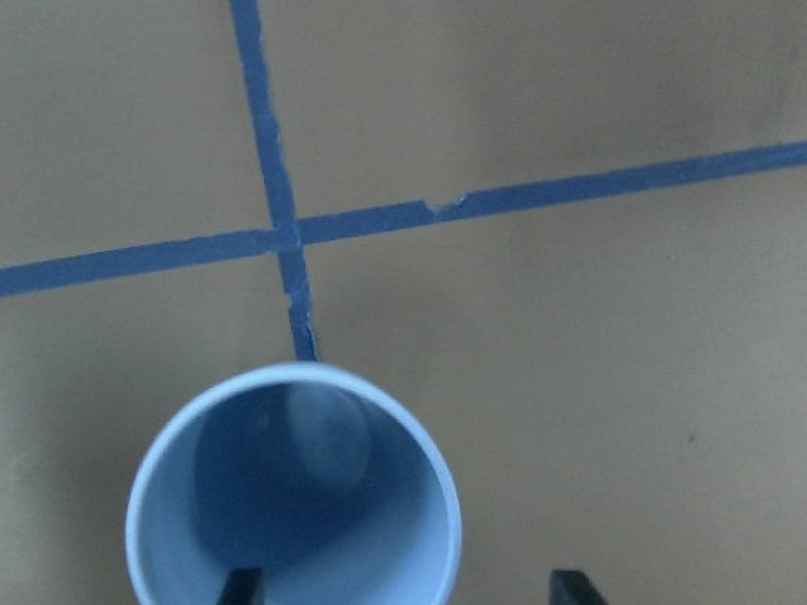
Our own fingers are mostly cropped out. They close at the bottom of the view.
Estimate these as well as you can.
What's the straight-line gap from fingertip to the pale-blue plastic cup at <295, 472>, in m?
0.123m
